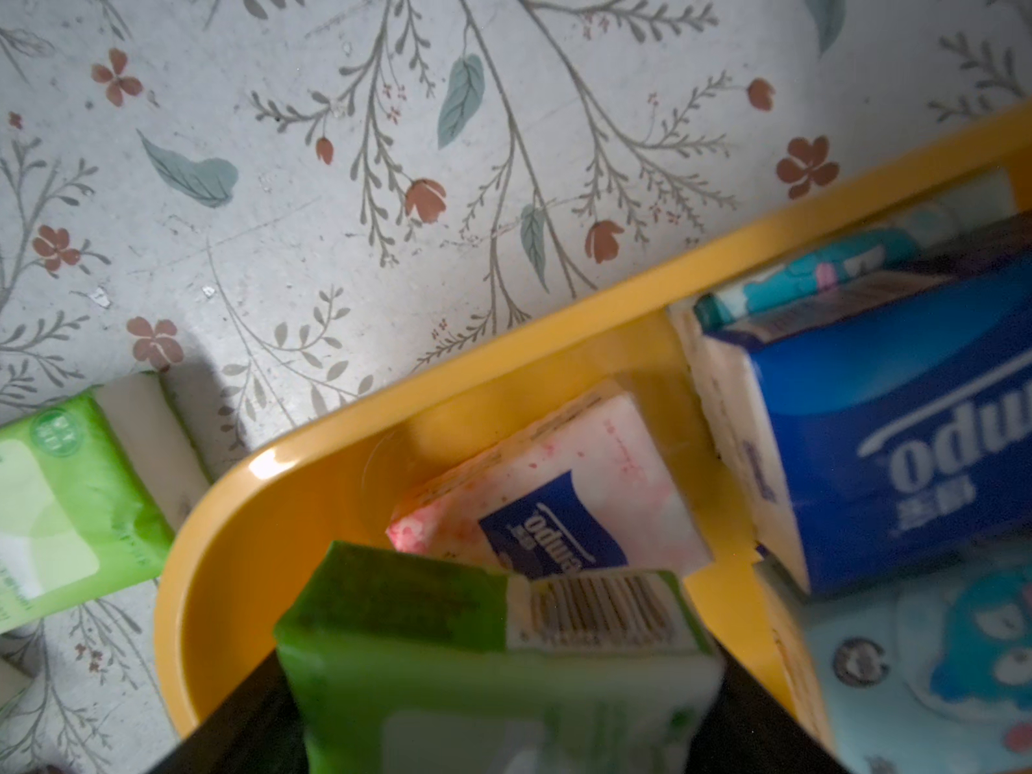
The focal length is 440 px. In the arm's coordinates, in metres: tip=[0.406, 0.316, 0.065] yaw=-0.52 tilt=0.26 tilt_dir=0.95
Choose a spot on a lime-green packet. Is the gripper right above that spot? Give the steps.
Lime-green packet: at (41, 510)
Where the gripper would land: (505, 565)
Error right in the picture: about -0.127 m
Error up in the picture: about 0.011 m
Picture right, in the arm's axes = (cos(yaw), sin(yaw)) = (cos(-0.52), sin(-0.52)) = (0.868, -0.497)
Picture up, in the arm's axes = (-sin(yaw), cos(yaw)) = (0.497, 0.868)
Move = error right * picture right + error up * picture up = -0.127 * (0.868, -0.497) + 0.011 * (0.497, 0.868) = (-0.105, 0.073) m
Goal = tip + move = (0.406, 0.316) + (-0.105, 0.073) = (0.301, 0.389) m
Length of the move = sqrt((-0.105)^2 + 0.073^2) = 0.128 m
Lined up (within 0.02 m)? 0.128 >= 0.02, so no
